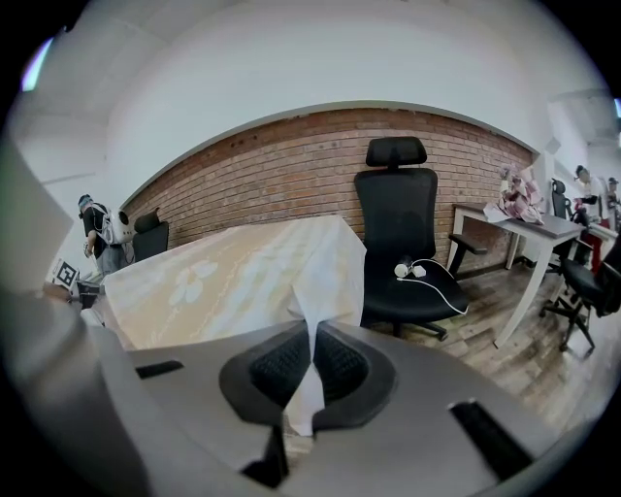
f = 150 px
Estimate the camera's range to the spot at pixel [348, 163].

35.4 in.

The spot at pixel [390, 287] is how far from the spot at pixel [379, 125]?

41.1 in.

Which one is less deep in the scene, the spot at pixel [379, 125] or the spot at pixel [226, 225]?

The spot at pixel [379, 125].

what is distance between the spot at pixel [430, 163] and the spot at pixel [226, 225]

66.8 in.

From where this photo was taken, how far away is the spot at pixel [390, 287]?

25.9 in.

